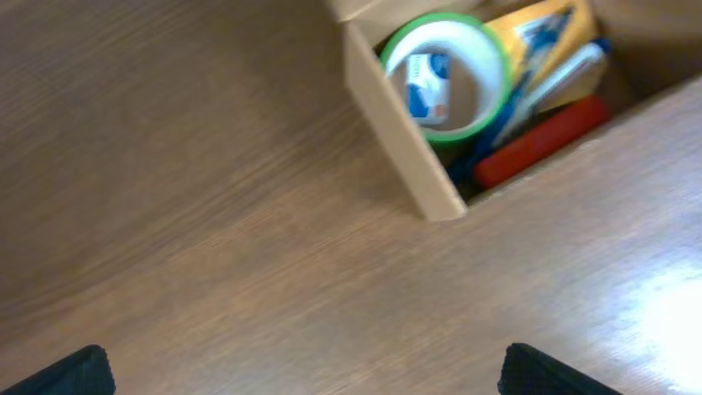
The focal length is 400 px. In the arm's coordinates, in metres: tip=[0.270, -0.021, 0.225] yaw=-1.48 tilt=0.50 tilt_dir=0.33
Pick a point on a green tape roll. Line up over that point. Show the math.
Green tape roll: at (452, 32)
Spot straight below the gripper: (347, 273)
Gap right in the image ≈ 0.075 m
Gap up in the image ≈ 0.178 m
Image right, in the arm's axes = (cos(yaw), sin(yaw)) = (cos(-1.48), sin(-1.48)) = (0.091, -0.996)
Image up, in the arm's axes = (-sin(yaw), cos(yaw)) = (0.996, 0.091)
Move = gap right * image right + gap up * image up = 0.075 * (0.091, -0.996) + 0.178 * (0.996, 0.091) = (0.184, -0.059) m
New position = tip + move = (0.270, -0.021) + (0.184, -0.059) = (0.454, -0.080) m
Length of the move = sqrt(0.184^2 + (-0.059)^2) = 0.193 m
Lined up to begin with (within 0.02 m)? 0.193 >= 0.02, so no
